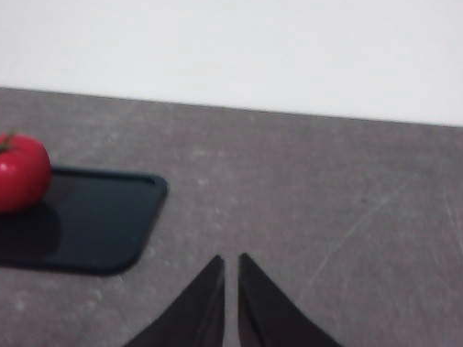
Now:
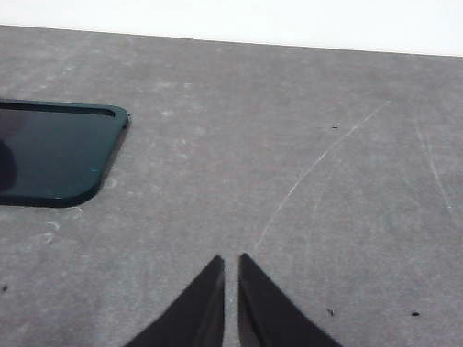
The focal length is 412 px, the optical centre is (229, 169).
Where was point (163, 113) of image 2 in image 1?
[199, 181]
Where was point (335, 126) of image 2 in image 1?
[364, 200]
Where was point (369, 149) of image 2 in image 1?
[398, 225]
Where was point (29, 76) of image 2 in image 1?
[78, 143]
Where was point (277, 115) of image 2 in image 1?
[307, 186]
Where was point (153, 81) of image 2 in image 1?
[190, 150]
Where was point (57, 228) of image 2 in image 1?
[99, 297]
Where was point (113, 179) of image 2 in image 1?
[151, 249]
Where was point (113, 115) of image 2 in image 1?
[152, 184]
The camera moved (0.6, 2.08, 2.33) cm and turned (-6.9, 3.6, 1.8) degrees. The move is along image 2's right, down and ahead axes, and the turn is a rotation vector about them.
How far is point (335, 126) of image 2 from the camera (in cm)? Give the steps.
Match in image 1: (364, 200)
Lens distortion: small
Without the rotation = (364, 200) rotated by (6.9, -3.6, -1.8) degrees = (336, 146)
Disparity in y = 146 - 126 = 20 px
Pixels from centre = 146 - 169 = -23 px
Depth = (focal length * move down - pixels from centre * move ahead) / disparity = (412 * 2.08 - (-23) * 2.33) / 20 = (856.96 - (-53.59)) / 20 = 910.55 / 20 = 45.5 cm
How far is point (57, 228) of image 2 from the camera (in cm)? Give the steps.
Match in image 1: (99, 297)
Lens distortion: small
Without the rotation = (99, 297) rotated by (6.9, -3.6, -1.8) degrees = (78, 251)
Disparity in y = 251 - 228 = 23 px
Pixels from centre = 251 - 169 = 82 px
Depth = (focal length * move down - pixels from centre * move ahead) / disparity = (412 * 2.08 - 82 * 2.33) / 23 = (856.96 - 191.06) / 23 = 665.9 / 23 = 29.0 cm
